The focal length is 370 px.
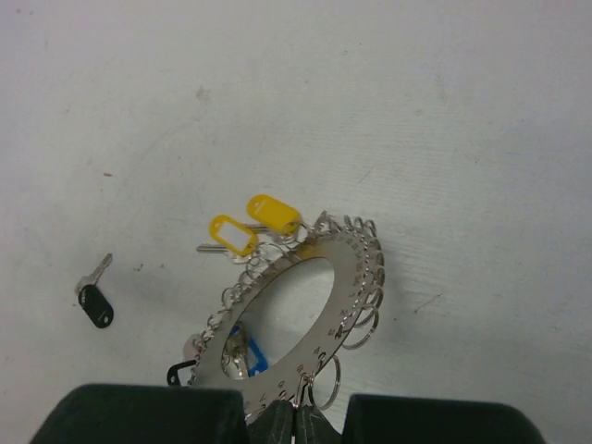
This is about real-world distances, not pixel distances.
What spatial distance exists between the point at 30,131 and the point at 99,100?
0.353ft

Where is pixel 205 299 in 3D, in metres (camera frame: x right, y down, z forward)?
(-0.068, 0.061, 0.281)

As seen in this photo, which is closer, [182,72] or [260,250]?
[260,250]

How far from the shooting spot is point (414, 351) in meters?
0.220

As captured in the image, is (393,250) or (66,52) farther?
(66,52)

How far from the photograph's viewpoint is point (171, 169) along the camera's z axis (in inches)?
12.59

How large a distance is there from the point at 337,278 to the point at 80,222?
0.270 m

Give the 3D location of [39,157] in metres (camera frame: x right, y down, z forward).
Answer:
(-0.281, -0.069, 0.396)

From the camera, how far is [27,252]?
14.72 inches

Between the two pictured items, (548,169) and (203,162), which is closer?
(548,169)

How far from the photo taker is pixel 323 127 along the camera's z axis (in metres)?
0.272

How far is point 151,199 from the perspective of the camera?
32.2 centimetres

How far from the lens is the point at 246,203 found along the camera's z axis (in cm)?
28.4

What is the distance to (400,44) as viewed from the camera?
0.857 feet

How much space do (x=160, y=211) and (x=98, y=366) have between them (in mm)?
143

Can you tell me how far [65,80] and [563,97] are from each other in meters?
0.468

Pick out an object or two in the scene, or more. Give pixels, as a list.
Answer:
- keyring [354,277]

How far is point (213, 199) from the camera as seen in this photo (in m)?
0.297
